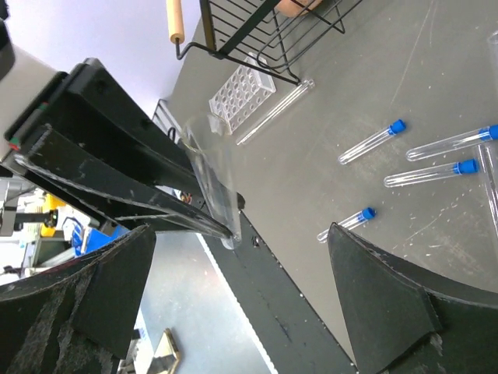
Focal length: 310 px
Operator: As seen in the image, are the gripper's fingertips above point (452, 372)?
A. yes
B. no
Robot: A
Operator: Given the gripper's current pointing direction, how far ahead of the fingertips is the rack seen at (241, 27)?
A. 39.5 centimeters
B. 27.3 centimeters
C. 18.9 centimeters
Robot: B
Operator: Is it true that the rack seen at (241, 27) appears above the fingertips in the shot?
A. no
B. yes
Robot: B
